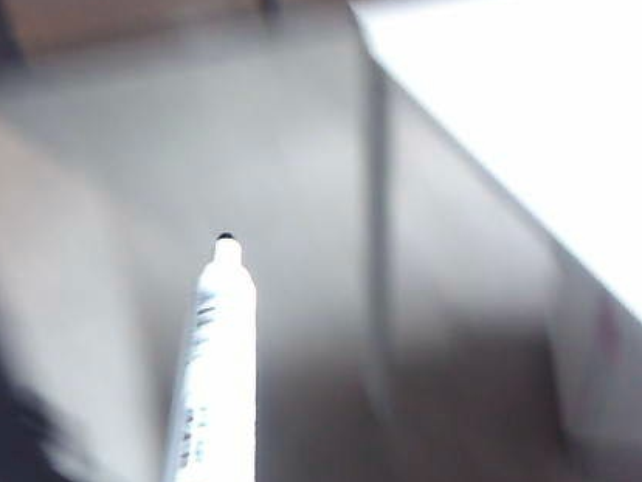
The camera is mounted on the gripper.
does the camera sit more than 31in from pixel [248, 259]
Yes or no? yes
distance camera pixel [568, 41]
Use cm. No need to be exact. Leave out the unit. 99
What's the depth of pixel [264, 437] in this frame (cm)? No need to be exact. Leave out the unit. 137
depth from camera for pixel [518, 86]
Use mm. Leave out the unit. 886
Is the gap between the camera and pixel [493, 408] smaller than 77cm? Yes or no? no
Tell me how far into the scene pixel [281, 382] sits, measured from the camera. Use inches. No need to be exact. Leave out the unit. 58
